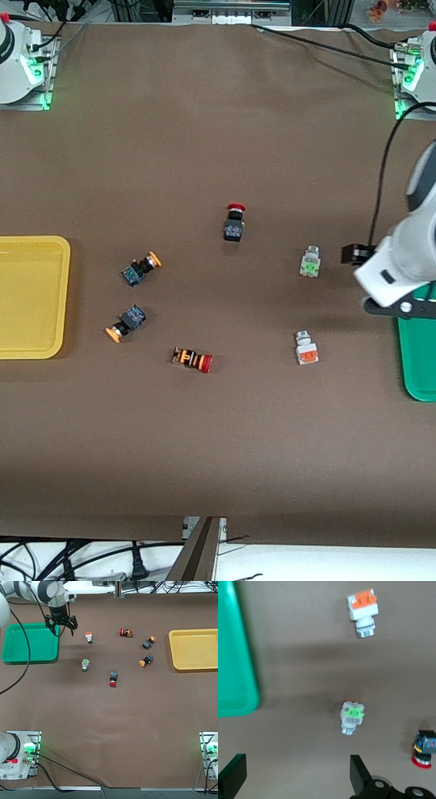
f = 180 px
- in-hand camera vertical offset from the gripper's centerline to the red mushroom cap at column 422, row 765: Down by 0.11 m
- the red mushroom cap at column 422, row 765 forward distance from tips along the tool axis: 0.20 m
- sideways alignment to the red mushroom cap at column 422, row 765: Right by 0.25 m
